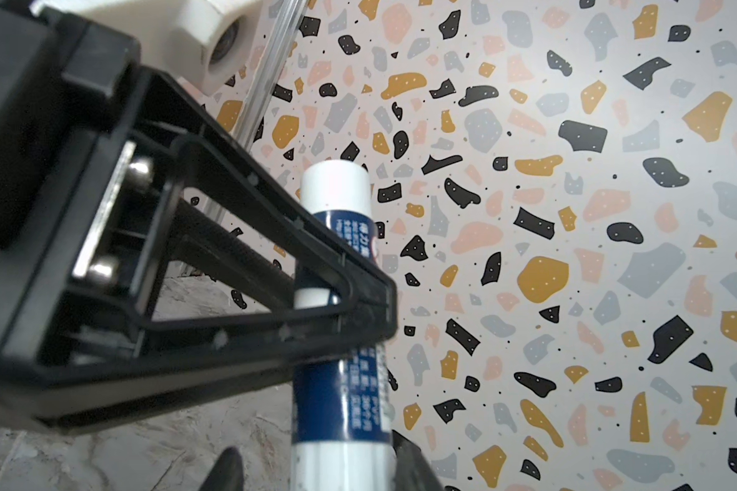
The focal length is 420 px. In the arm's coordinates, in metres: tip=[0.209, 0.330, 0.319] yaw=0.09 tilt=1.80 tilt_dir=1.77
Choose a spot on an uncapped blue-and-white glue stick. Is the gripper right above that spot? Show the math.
Uncapped blue-and-white glue stick: at (342, 394)
Where the gripper would land: (314, 466)
Error right in the picture ≈ 0.001 m
Error up in the picture ≈ 0.007 m
Picture right, in the arm's axes = (cos(yaw), sin(yaw)) = (cos(0.09), sin(0.09)) = (0.996, 0.090)
Picture up, in the arm's axes = (-sin(yaw), cos(yaw)) = (-0.090, 0.996)
Move = error right × picture right + error up × picture up = 0.001 × (0.996, 0.090) + 0.007 × (-0.090, 0.996) = (0.000, 0.007) m
Goal = tip + move = (0.209, 0.330) + (0.000, 0.007) = (0.209, 0.337) m
Length of the move = √(0.000² + 0.007²) = 0.007 m
Lined up (within 0.02 m)? 0.007 < 0.02, so yes
